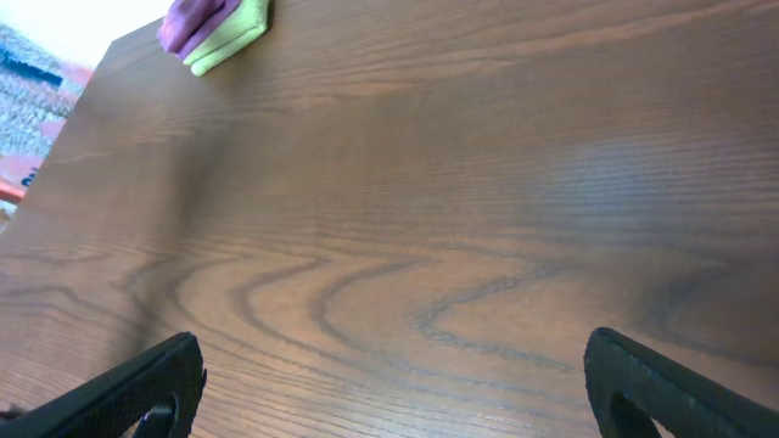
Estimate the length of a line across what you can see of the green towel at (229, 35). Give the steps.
Real size ≈ 4.5 cm
Edges: (219, 25), (241, 47)
Size in the image = √((241 − 219)² + (47 − 25)²) = 31 px
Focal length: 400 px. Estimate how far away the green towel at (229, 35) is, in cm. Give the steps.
Distance from the camera = focal length × real size ÷ size in the image = 400 × 4.5 ÷ 31 = 58.1 cm
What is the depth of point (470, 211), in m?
0.301
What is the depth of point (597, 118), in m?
0.283
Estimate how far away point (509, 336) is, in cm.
25.2
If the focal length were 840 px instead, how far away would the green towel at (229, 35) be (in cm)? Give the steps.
Distance from the camera = focal length × real size ÷ size in the image = 840 × 4.5 ÷ 31 = 121.9 cm
